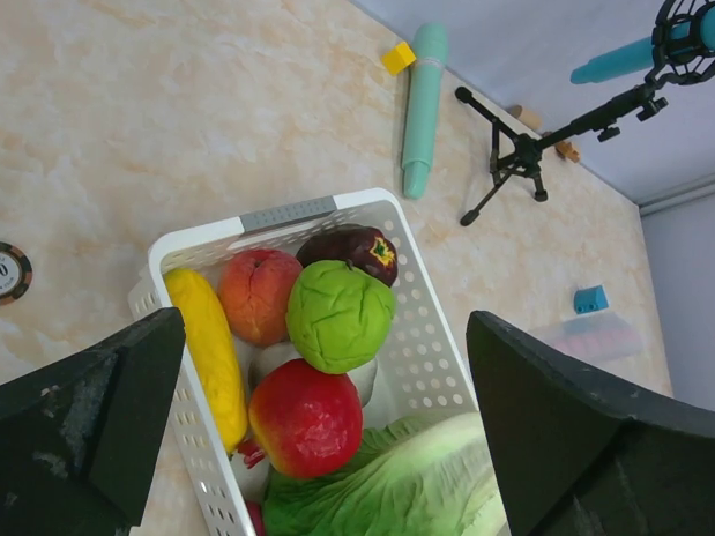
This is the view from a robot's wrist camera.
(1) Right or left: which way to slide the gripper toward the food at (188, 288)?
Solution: It's left for the food at (188, 288).
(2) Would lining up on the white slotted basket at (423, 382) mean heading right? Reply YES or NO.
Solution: YES.
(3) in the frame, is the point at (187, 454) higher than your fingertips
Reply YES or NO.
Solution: NO.
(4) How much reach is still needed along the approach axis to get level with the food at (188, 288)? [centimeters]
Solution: I'd say 10.6 cm.
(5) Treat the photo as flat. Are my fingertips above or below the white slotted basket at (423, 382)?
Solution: In the photo, the fingertips are above the white slotted basket at (423, 382).
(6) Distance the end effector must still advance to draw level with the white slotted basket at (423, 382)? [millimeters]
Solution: Looks like 109 mm.
